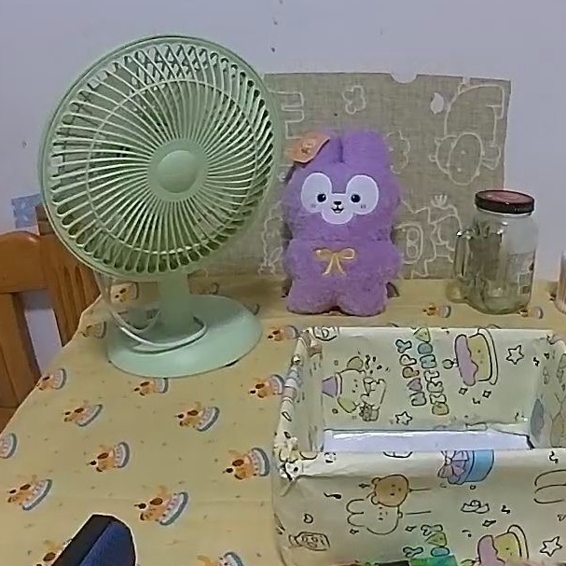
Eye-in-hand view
Q1. From the camera's view, which side of the green fan faces away from the purple plush toy, right or left, so a sideways reach there won't hit the purple plush toy?
A1. Left

Q2. Would pulling the green fan to the right bring it closer to the centre of the photo?
A2. Yes

Q3. A shout from the camera bounces off each object. Which of the green fan or the purple plush toy sends its echo back quicker?
A3. The green fan

Q4. Does the purple plush toy fail to be farther from the camera than the green fan?
A4. No

